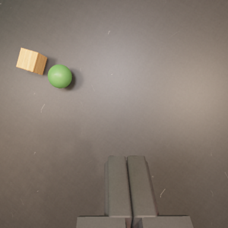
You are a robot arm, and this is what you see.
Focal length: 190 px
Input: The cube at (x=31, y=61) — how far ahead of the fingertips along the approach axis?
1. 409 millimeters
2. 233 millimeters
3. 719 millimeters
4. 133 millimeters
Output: 2
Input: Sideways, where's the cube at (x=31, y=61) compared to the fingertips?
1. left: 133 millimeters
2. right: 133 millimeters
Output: 1
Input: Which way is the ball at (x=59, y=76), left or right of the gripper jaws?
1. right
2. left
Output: 2
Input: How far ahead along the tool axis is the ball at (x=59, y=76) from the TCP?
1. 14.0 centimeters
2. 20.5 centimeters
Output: 2
